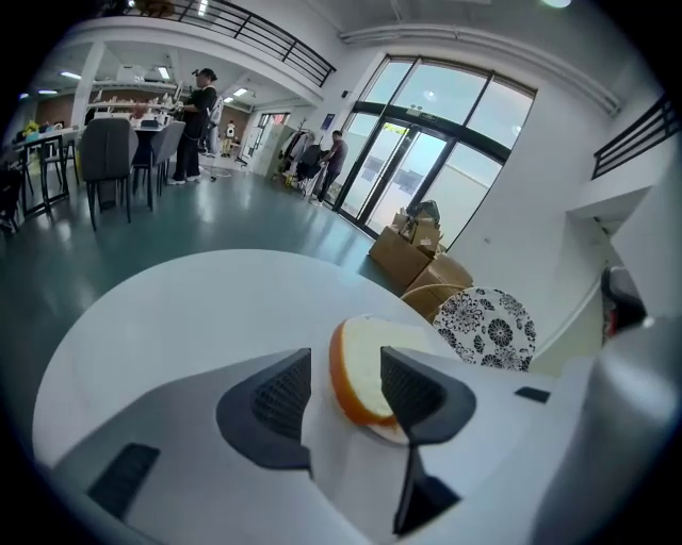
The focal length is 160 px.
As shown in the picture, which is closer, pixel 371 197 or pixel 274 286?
pixel 274 286

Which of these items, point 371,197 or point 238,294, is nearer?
point 238,294

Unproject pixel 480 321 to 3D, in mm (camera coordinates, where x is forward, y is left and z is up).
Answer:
(500, -532, -196)

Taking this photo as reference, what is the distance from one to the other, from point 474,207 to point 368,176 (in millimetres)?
2095

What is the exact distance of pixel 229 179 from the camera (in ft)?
8.305

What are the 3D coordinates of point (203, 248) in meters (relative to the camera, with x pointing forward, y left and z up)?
(1.046, 1.126, 0.188)

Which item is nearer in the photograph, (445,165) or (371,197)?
(445,165)

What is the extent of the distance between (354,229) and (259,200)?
1.819 m

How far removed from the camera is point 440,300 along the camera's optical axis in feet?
5.015

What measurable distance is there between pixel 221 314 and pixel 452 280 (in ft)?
6.347

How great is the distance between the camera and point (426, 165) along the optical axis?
7.765 feet

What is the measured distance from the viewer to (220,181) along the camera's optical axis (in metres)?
2.253

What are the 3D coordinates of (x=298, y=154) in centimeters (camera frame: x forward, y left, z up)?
(304.0, 98.2, 260.3)

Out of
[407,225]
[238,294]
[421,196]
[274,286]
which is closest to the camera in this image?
[238,294]

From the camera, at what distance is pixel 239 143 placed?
182.00 inches

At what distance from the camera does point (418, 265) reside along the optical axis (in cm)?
200.5

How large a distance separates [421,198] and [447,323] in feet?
8.797

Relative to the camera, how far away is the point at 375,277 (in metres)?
1.994

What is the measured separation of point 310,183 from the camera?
3.593 metres

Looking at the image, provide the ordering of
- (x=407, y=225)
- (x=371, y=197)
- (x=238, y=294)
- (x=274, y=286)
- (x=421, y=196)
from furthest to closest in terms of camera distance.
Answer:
(x=371, y=197) > (x=421, y=196) > (x=407, y=225) > (x=274, y=286) > (x=238, y=294)

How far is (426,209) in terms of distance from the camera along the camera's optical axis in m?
2.034

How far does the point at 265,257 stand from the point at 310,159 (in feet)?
11.542

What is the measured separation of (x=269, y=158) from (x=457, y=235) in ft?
15.902
